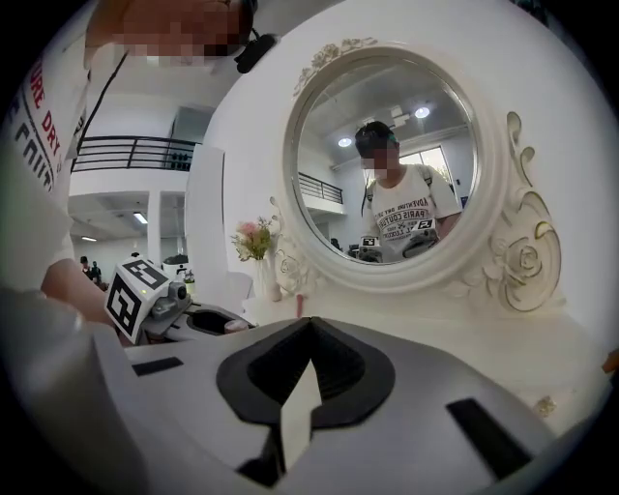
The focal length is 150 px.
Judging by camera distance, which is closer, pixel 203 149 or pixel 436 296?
pixel 436 296

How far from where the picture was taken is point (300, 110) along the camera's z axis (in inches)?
15.02

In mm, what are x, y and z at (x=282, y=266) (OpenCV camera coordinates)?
(-85, 64, 438)

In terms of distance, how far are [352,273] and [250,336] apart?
0.816ft

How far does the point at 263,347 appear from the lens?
6.0cm

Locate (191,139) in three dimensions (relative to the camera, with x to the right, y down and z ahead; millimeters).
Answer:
(-3009, -2655, 2558)

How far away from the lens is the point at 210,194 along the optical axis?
3.184ft

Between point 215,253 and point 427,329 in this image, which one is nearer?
point 427,329

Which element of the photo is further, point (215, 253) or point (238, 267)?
point (215, 253)

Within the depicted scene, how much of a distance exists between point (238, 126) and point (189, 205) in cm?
66.4

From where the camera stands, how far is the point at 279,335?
0.246 ft

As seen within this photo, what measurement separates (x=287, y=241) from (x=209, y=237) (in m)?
0.866

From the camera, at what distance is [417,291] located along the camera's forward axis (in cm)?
21.5

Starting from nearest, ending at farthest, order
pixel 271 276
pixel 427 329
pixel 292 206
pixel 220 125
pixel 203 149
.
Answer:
pixel 427 329 < pixel 292 206 < pixel 271 276 < pixel 203 149 < pixel 220 125

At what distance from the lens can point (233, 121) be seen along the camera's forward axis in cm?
89.0

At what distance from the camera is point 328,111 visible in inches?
13.66

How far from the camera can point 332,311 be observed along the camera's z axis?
0.329 metres

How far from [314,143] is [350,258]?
0.355 metres

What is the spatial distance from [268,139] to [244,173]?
0.260 meters

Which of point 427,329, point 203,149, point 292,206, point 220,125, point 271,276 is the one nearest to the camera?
point 427,329

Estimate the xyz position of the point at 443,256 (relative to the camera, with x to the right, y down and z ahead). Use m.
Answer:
(0.206, 0.018, 0.181)

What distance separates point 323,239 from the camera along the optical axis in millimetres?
375

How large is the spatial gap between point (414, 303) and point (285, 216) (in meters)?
0.378
